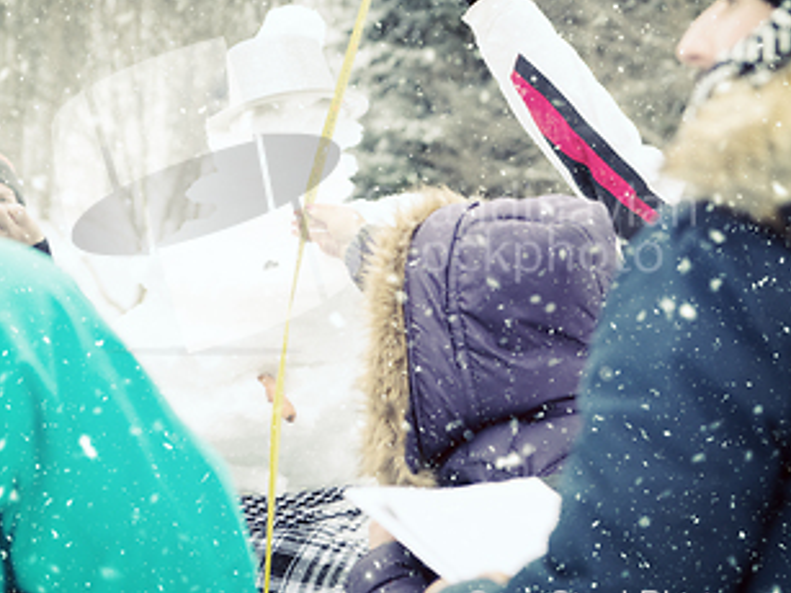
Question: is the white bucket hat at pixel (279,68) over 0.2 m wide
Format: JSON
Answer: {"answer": true}

